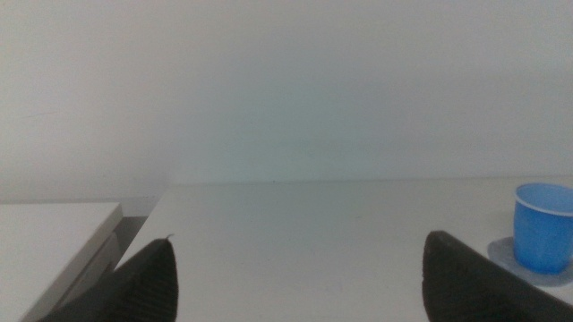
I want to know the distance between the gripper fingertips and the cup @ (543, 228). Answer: 36.3 cm.
